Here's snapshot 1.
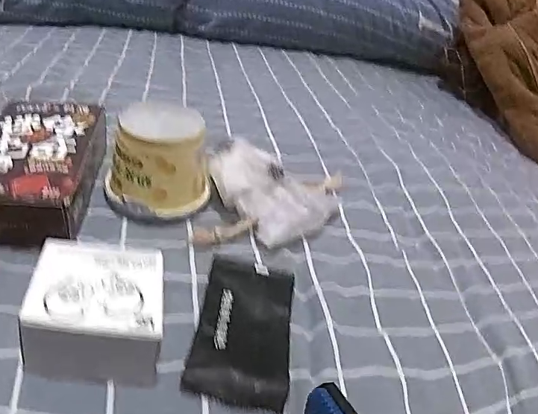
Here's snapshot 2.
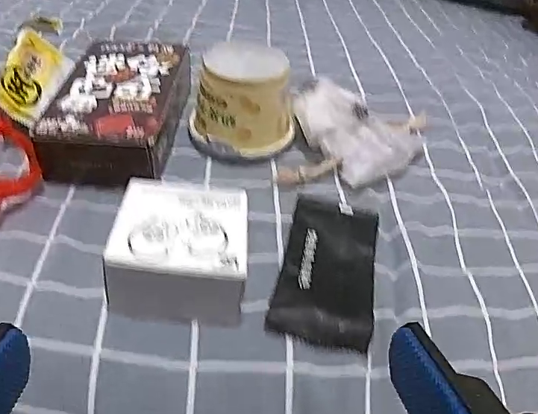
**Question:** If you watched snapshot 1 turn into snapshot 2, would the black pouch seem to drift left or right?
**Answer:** right

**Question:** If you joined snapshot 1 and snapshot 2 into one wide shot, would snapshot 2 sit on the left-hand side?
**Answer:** yes

